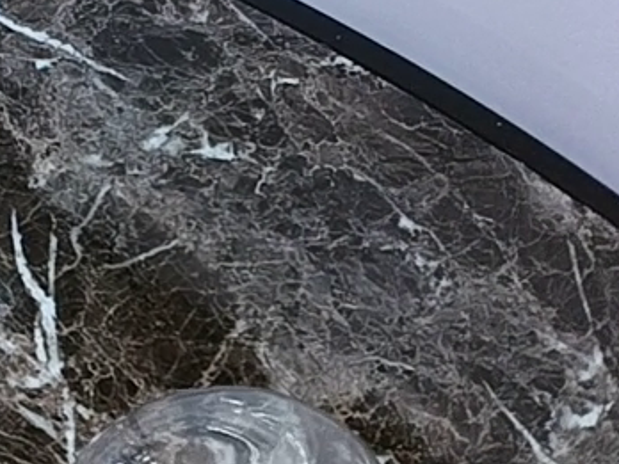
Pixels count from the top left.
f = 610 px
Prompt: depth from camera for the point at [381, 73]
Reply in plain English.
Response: In camera coordinates, the point at [381, 73] has a depth of 32.6 cm.

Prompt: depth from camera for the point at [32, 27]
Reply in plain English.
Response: In camera coordinates, the point at [32, 27] has a depth of 29.1 cm.

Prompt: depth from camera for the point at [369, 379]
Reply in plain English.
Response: In camera coordinates, the point at [369, 379] has a depth of 25.5 cm.

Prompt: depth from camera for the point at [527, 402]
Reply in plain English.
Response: In camera coordinates, the point at [527, 402] has a depth of 26.3 cm.

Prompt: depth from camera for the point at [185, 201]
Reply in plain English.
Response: In camera coordinates, the point at [185, 201] has a depth of 27.0 cm.

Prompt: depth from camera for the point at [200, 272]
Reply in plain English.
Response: In camera coordinates, the point at [200, 272] has a depth of 25.9 cm.

